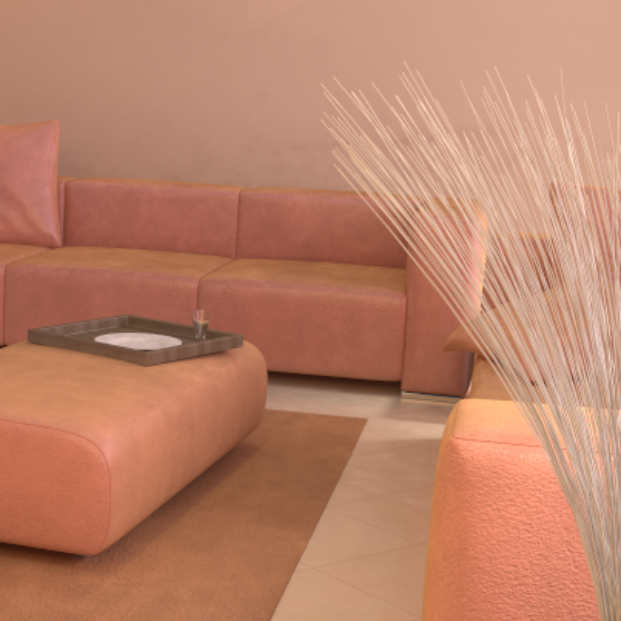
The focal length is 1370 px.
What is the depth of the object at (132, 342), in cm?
374.8
